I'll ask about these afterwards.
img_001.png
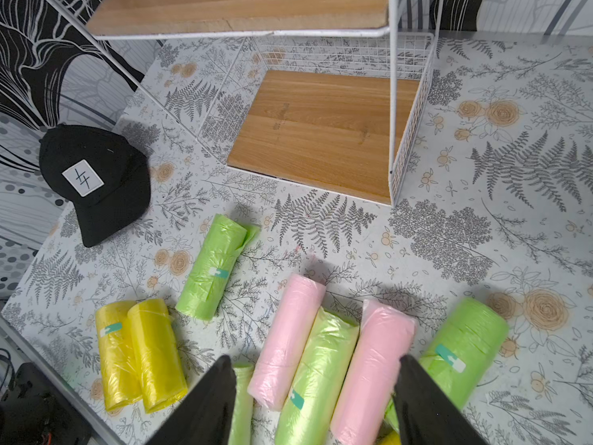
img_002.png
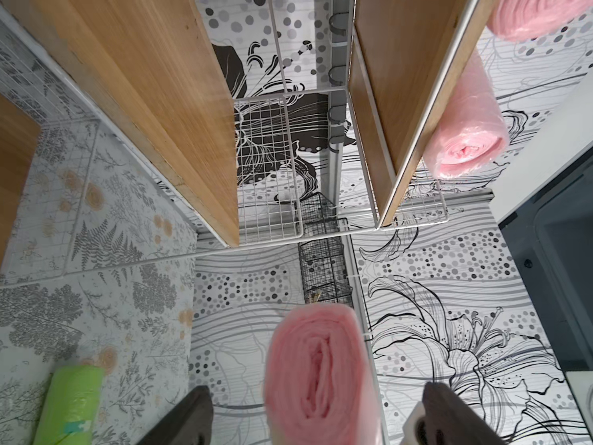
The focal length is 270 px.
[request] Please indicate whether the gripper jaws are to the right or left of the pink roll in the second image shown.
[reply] left
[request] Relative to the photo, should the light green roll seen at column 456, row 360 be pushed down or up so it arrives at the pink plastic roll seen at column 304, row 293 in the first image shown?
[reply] up
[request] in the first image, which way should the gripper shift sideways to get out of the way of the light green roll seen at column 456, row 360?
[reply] left
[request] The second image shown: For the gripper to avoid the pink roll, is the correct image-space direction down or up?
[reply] down
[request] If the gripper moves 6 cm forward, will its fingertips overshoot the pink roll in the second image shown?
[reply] no
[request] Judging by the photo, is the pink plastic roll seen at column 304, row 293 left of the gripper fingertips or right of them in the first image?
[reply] left
